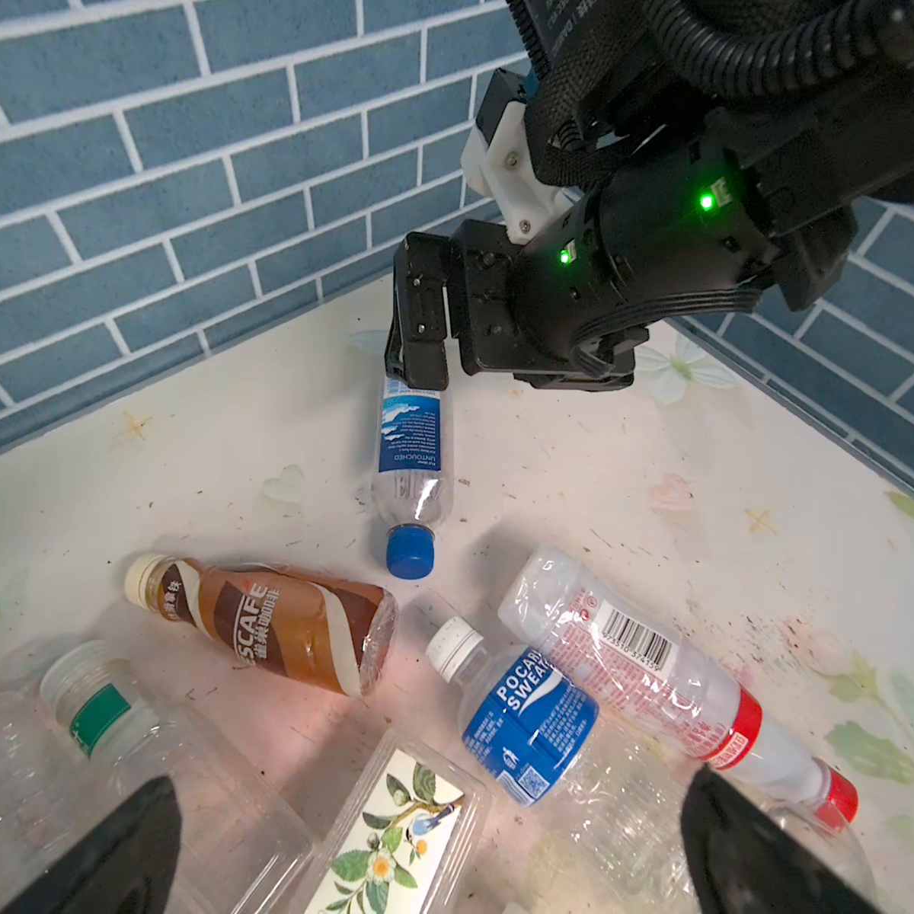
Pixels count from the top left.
1. Quick one: the brown bottle relative to the gripper fingertips, in inches, axes x right, y down, z forward?
[-2.6, 0.4, 7.1]
